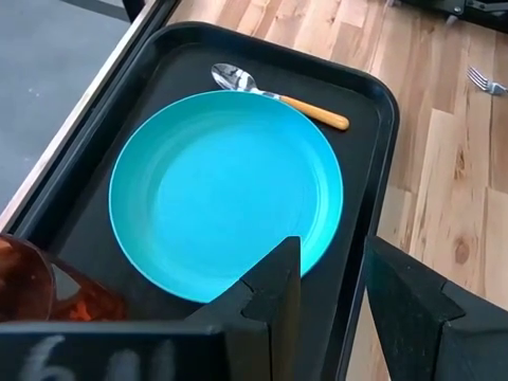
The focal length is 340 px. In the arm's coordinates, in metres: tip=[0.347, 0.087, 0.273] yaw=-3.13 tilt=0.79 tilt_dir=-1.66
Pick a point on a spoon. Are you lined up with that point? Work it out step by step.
Spoon: at (233, 78)
Where the gripper would land if lowered straight down: (291, 323)
Offset right in the picture ~ -0.082 m
Offset up in the picture ~ 0.303 m
Picture right, in the arm's axes = (cos(yaw), sin(yaw)) = (cos(-3.13), sin(-3.13)) = (-1.000, -0.012)
Picture up, in the arm's axes = (-sin(yaw), cos(yaw)) = (0.012, -1.000)
Move = offset right * picture right + offset up * picture up = -0.082 * (-1.000, -0.012) + 0.303 * (0.012, -1.000) = (0.086, -0.302) m
New position = tip + move = (0.347, 0.087) + (0.086, -0.302) = (0.433, -0.215) m
Distance to move = sqrt(0.086**2 + (-0.302)**2) = 0.314 m
Lined up (within 0.02 m)? 0.314 >= 0.02, so no
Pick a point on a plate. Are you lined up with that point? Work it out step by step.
Plate: at (225, 181)
Where the gripper would land if lowered straight down: (291, 323)
Offset right in the picture ~ -0.081 m
Offset up in the picture ~ 0.159 m
Picture right, in the arm's axes = (cos(yaw), sin(yaw)) = (cos(-3.13), sin(-3.13)) = (-1.000, -0.012)
Picture up, in the arm's axes = (-sin(yaw), cos(yaw)) = (0.012, -1.000)
Move = offset right * picture right + offset up * picture up = -0.081 * (-1.000, -0.012) + 0.159 * (0.012, -1.000) = (0.083, -0.158) m
New position = tip + move = (0.347, 0.087) + (0.083, -0.158) = (0.430, -0.071) m
Distance to move = sqrt(0.083**2 + (-0.158)**2) = 0.178 m
Lined up (within 0.02 m)? 0.178 >= 0.02, so no
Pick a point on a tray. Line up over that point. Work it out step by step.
Tray: at (64, 220)
Where the gripper would land if lowered straight down: (291, 323)
Offset right in the picture ~ -0.252 m
Offset up in the picture ~ 0.102 m
Picture right, in the arm's axes = (cos(yaw), sin(yaw)) = (cos(-3.13), sin(-3.13)) = (-1.000, -0.012)
Picture up, in the arm's axes = (-sin(yaw), cos(yaw)) = (0.012, -1.000)
Move = offset right * picture right + offset up * picture up = -0.252 * (-1.000, -0.012) + 0.102 * (0.012, -1.000) = (0.253, -0.099) m
New position = tip + move = (0.347, 0.087) + (0.253, -0.099) = (0.600, -0.012) m
Distance to move = sqrt(0.253**2 + (-0.099)**2) = 0.272 m
Lined up before moving (within 0.02 m)? 0.272 >= 0.02, so no
